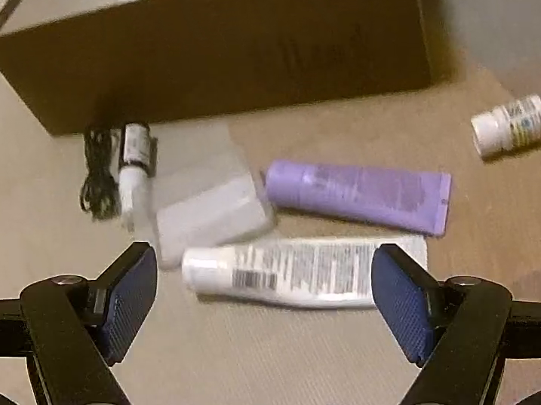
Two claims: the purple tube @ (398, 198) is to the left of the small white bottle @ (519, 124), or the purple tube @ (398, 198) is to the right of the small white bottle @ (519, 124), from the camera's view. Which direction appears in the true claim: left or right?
left

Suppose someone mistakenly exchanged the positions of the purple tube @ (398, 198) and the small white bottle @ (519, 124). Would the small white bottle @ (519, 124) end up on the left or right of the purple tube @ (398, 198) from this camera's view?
left

